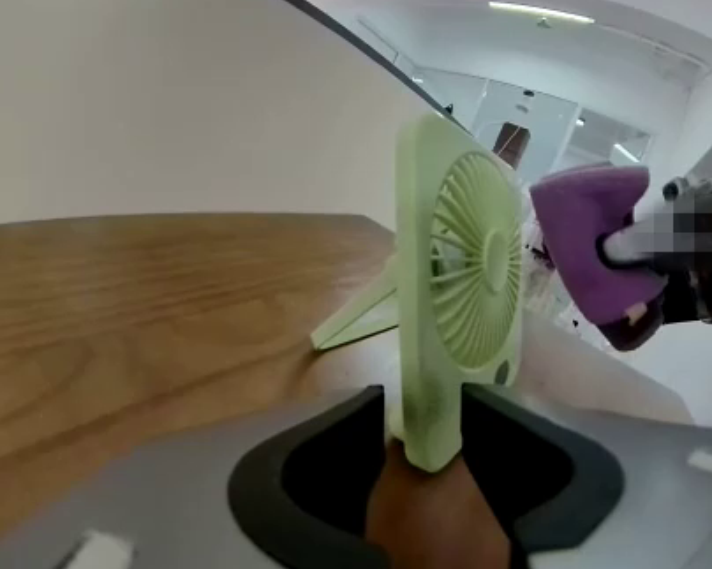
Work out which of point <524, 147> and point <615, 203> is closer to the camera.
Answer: Point <615, 203> is in front.
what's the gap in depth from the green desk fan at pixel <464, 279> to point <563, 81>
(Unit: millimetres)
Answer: It's 1783 millimeters deeper.
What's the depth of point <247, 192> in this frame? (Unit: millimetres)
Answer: It's 325 millimeters away.
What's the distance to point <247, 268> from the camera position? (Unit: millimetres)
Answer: Looks like 234 millimeters.
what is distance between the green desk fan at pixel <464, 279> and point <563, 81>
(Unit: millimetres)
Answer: My estimate is 3649 millimeters.
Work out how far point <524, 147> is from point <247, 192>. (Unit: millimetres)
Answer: ~1493 millimeters
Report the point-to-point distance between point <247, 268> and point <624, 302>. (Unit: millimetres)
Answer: About 286 millimeters.
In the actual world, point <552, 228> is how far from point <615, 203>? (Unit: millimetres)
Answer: The distance is about 43 millimeters.
